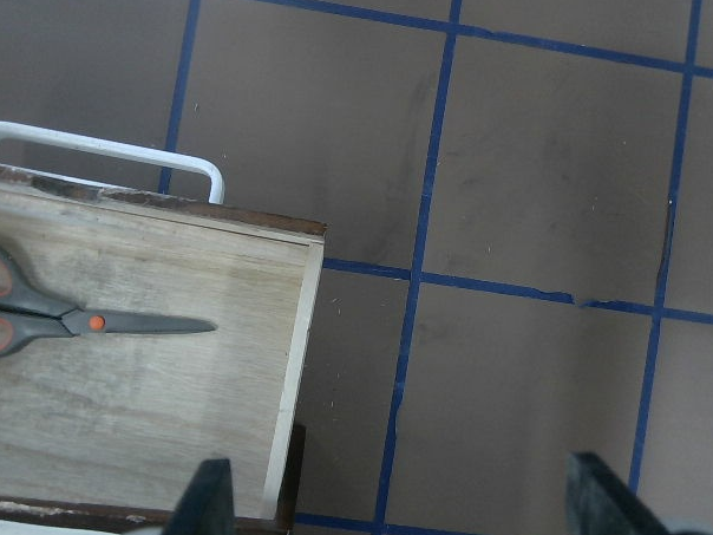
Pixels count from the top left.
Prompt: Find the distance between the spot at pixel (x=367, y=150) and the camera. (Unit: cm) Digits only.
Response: 51.6

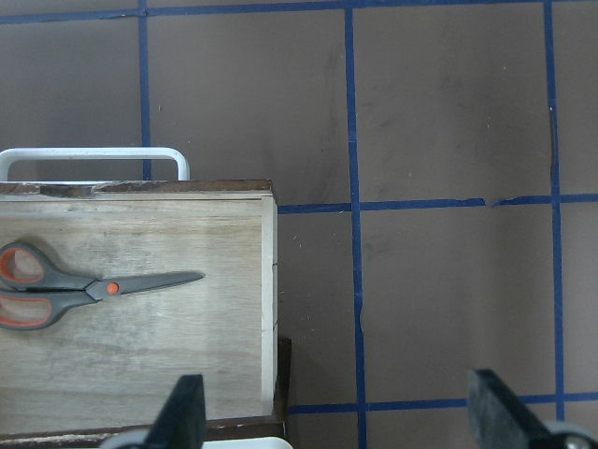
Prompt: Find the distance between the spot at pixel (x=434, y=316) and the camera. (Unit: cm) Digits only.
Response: 51.5

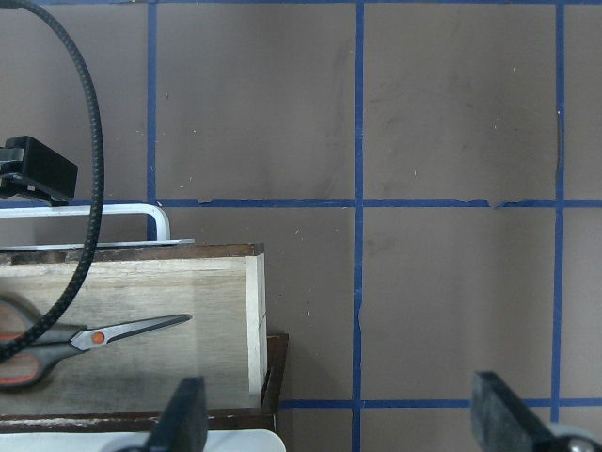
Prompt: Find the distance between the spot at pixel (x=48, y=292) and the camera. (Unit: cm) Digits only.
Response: 37.9

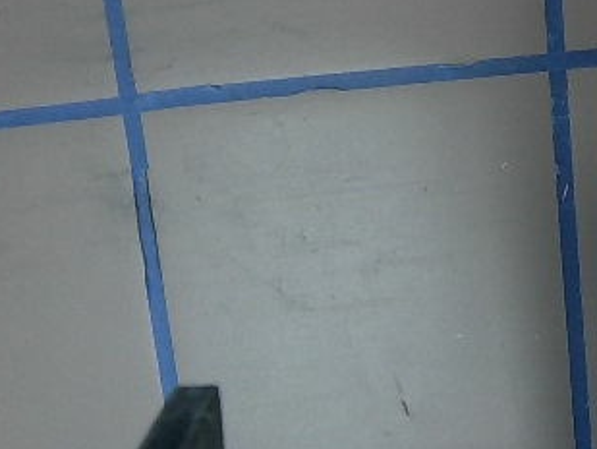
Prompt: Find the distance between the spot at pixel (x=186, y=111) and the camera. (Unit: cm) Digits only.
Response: 51.4

